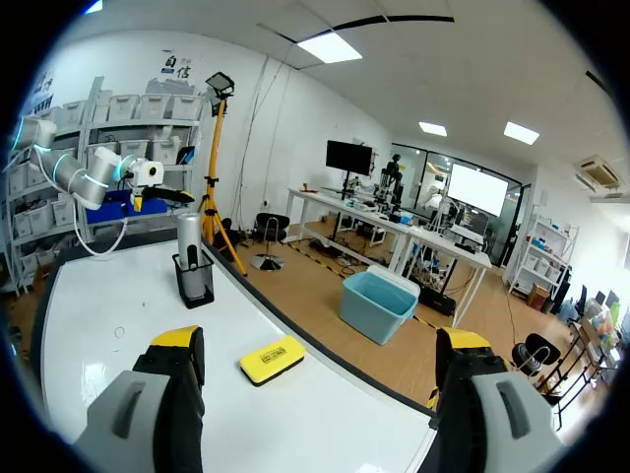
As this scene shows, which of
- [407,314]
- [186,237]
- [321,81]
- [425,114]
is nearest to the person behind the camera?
[186,237]

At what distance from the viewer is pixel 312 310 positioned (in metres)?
1.639

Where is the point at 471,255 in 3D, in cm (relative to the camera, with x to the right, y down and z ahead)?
(123.8, 11.7, 137.7)

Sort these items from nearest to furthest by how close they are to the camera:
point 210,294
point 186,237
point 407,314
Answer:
point 186,237, point 210,294, point 407,314

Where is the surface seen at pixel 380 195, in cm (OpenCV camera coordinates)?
(96.3, -73.3, 317.8)

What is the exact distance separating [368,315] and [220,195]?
2250 millimetres

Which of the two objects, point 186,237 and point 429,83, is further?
point 429,83

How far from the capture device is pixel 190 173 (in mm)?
1858

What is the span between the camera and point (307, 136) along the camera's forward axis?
3.160 metres

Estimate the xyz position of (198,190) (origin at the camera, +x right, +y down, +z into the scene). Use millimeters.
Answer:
(-1453, -604, 2118)

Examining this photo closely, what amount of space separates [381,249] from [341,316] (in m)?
2.111

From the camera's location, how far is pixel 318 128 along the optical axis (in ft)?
10.682

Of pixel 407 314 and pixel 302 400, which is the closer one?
pixel 302 400

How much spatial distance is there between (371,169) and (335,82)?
6.725 feet

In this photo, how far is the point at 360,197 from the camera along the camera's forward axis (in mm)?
2888

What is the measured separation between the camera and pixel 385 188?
323.6cm

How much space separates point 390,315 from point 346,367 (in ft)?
3.400

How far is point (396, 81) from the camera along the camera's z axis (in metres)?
2.314

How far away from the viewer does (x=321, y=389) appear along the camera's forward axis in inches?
10.60

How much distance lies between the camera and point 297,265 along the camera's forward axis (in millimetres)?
2315

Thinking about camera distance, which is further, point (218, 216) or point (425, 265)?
point (425, 265)

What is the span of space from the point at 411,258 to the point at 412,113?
3.014 metres

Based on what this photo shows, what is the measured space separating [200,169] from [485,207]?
3.072 meters
